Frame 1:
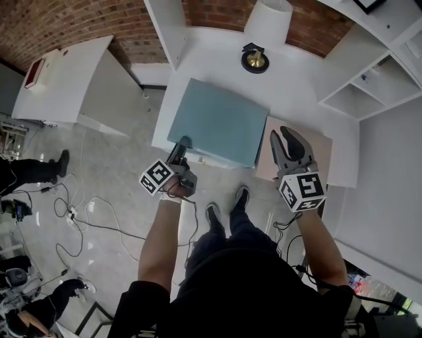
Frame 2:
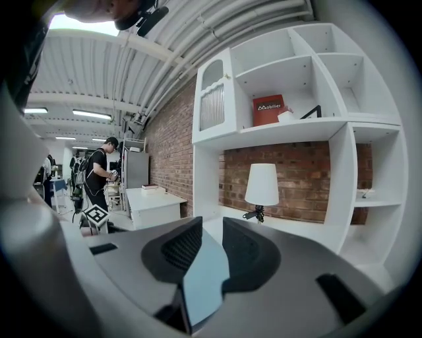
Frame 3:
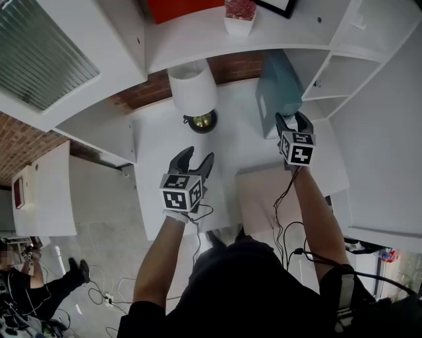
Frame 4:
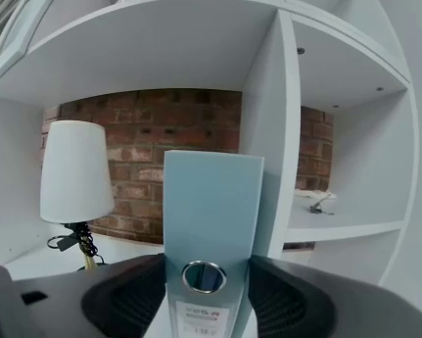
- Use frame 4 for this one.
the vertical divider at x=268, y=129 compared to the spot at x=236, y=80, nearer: the vertical divider at x=268, y=129
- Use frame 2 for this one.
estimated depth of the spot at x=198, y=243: 0.094 metres
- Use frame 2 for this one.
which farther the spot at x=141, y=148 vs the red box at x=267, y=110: the spot at x=141, y=148
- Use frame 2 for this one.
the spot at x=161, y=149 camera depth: 1.768 metres
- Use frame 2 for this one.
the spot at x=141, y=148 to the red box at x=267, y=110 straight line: 3.509 metres
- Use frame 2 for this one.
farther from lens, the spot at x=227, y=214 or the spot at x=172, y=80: the spot at x=172, y=80
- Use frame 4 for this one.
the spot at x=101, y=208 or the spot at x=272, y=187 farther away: the spot at x=101, y=208
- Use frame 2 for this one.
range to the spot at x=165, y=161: 1.640 metres
